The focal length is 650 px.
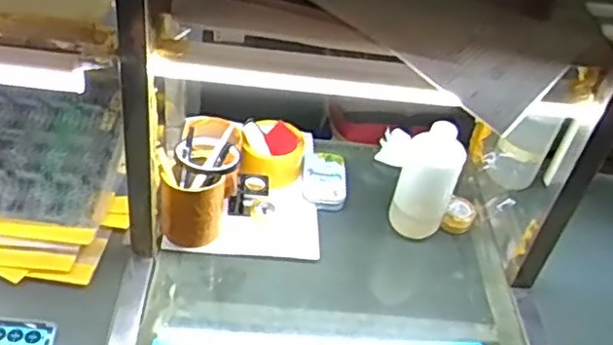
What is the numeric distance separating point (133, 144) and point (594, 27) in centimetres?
58.5

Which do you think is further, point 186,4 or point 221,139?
point 221,139

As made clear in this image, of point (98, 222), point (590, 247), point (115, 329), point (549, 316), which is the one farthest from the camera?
point (549, 316)

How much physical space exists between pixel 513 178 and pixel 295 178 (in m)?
0.360

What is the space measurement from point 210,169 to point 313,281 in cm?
21.1

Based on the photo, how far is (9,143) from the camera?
3.167ft

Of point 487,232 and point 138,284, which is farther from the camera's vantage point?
point 487,232

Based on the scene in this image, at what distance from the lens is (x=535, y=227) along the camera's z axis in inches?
33.42

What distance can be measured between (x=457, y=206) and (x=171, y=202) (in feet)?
1.381

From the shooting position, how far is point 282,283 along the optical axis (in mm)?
869

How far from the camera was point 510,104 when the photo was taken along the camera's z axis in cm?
68.4

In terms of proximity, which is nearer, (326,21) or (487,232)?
(326,21)

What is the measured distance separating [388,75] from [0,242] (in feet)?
1.743

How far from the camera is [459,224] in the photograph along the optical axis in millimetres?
965

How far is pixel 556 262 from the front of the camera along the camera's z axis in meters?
1.180

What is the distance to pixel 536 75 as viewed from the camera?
0.709 m

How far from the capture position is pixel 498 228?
1042 millimetres

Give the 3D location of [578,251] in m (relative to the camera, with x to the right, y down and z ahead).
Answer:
(0.459, 0.136, 1.133)

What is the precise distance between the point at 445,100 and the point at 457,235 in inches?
14.06

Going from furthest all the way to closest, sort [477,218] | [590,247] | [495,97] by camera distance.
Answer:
[590,247]
[477,218]
[495,97]

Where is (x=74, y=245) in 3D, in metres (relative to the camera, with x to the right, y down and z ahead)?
(-0.302, 0.094, 0.818)

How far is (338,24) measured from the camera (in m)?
0.706

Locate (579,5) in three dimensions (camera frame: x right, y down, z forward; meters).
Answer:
(0.358, -0.219, 0.903)
